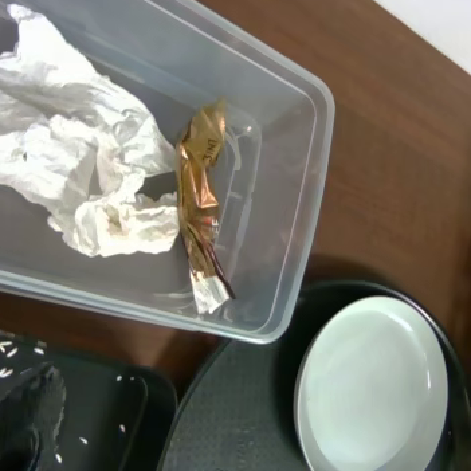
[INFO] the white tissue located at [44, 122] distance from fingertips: 242 millimetres.
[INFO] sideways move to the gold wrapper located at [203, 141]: Left by 58 millimetres.
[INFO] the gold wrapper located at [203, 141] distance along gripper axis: 254 millimetres.
